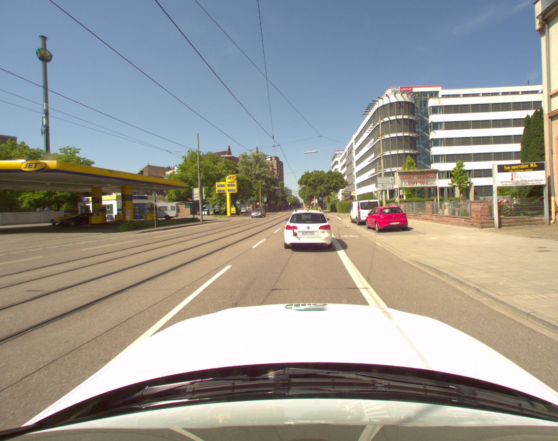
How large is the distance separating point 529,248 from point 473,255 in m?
1.69

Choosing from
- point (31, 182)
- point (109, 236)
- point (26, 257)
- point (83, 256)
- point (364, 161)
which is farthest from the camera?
point (364, 161)

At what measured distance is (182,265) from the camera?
7.54 metres

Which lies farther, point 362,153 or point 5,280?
point 362,153

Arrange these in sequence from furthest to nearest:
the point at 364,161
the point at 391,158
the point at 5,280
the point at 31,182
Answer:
1. the point at 364,161
2. the point at 391,158
3. the point at 31,182
4. the point at 5,280

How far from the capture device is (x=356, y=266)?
21.0 feet

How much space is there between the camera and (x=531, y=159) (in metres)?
11.4

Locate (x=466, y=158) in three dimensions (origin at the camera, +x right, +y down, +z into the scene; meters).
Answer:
(35.89, -11.59, 45.25)

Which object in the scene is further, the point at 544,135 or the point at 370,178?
the point at 370,178

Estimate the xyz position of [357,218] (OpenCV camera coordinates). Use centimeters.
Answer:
(636, -19, 2008)

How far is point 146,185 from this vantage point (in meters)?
34.9

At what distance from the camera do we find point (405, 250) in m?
8.12

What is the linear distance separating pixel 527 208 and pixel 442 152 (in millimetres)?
41139

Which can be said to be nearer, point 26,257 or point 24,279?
point 24,279

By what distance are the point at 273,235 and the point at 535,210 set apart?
499 inches

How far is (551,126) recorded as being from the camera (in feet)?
33.2

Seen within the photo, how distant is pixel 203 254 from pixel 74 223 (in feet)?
98.3

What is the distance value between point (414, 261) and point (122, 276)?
739 centimetres

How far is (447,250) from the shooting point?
7.35 metres

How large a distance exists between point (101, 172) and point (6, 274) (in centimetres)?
2019

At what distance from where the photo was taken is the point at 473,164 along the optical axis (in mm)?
45228

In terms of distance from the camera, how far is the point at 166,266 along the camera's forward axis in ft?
24.3

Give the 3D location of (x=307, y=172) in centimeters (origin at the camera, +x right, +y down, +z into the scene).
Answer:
(632, -1037, 5483)
